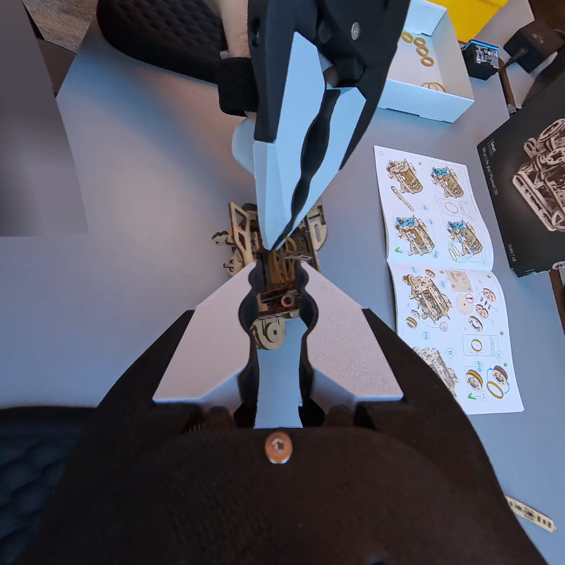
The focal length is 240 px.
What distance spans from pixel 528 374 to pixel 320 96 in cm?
34.5

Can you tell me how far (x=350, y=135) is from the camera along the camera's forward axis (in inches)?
5.65

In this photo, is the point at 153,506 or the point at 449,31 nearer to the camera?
the point at 153,506

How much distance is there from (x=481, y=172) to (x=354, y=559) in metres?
0.443

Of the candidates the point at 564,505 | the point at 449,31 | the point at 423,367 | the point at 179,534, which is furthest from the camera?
the point at 449,31

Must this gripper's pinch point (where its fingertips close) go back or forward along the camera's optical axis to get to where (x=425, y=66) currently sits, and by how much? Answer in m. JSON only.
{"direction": "forward", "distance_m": 0.212}

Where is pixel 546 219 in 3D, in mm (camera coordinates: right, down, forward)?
(290, -70, 261)

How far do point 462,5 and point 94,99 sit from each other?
531 mm

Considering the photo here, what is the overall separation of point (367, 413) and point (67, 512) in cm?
6.5

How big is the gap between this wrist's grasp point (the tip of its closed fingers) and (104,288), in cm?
14.5

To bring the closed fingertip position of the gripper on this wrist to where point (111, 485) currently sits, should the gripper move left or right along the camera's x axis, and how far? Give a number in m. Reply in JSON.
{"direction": "left", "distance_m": 0.031}

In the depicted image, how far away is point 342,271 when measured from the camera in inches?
9.48

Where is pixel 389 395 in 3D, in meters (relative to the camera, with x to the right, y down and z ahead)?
(0.029, 0.031, 0.064)

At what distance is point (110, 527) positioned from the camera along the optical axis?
0.132ft

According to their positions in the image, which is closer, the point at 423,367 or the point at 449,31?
the point at 423,367

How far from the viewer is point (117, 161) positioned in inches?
8.58

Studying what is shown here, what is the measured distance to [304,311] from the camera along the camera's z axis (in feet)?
0.353

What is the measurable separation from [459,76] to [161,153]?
41.9 centimetres

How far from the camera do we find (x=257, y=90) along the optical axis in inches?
4.58

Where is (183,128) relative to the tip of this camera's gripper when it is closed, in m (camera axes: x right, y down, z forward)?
(-0.100, -0.145, 0.090)

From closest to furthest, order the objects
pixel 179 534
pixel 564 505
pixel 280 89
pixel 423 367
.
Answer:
pixel 179 534
pixel 423 367
pixel 280 89
pixel 564 505

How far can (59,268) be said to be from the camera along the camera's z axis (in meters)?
0.185

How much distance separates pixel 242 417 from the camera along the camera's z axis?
0.186 meters

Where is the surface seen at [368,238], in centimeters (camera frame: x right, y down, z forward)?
(9.4, -4.8, 25.9)

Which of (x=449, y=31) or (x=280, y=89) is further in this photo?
(x=449, y=31)

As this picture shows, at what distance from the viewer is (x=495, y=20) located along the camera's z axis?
463 mm

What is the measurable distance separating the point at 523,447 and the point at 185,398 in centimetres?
34.1
